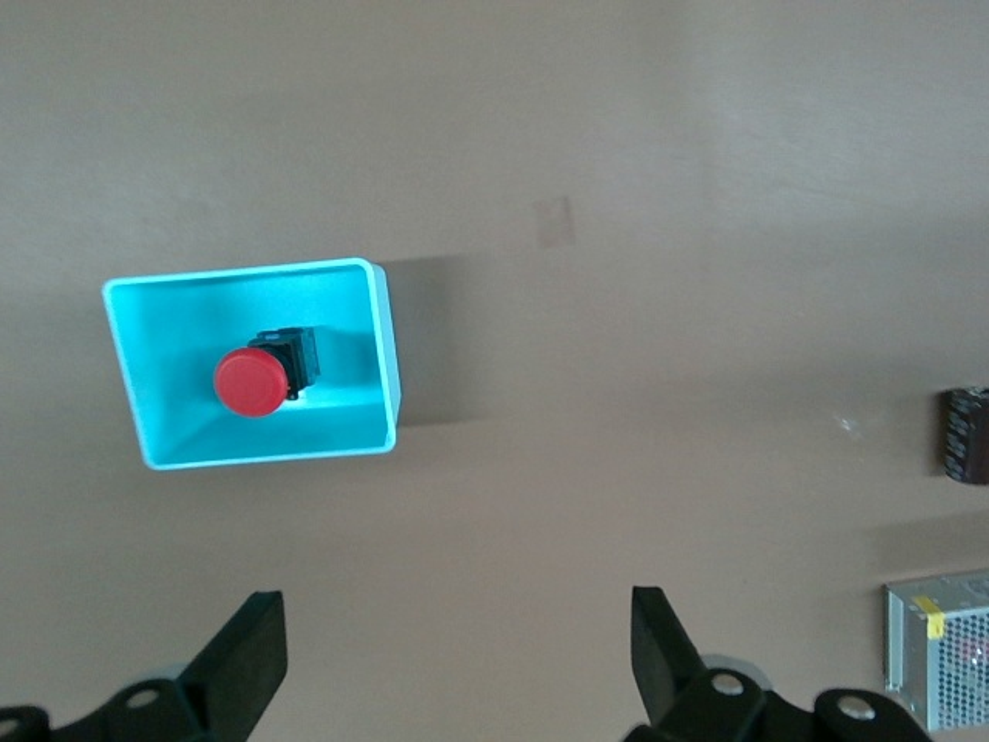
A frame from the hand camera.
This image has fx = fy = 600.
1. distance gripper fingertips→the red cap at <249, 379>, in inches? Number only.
8.1
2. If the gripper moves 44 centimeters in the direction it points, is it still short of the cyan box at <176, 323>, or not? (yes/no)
no
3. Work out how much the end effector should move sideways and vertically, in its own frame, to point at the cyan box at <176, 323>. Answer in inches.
left 7.5 and up 3.0
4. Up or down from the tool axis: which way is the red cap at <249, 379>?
up
